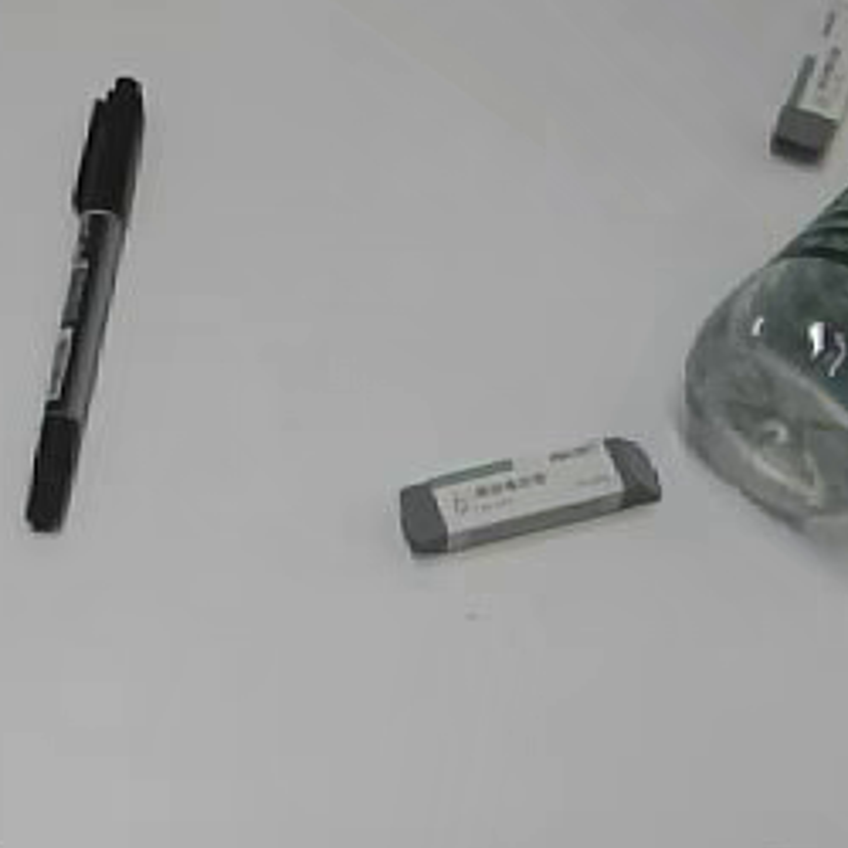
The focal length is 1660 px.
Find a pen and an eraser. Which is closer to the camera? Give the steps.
Pen: at (113, 133), depth ≈ 44.0 cm
Eraser: at (500, 500), depth ≈ 39.0 cm
Comparison: 39.0 < 44.0
Answer: eraser
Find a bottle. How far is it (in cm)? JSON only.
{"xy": [829, 374], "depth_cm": 36.6}
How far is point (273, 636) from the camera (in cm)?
37.6
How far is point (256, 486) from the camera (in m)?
0.397
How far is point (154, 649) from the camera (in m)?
0.372
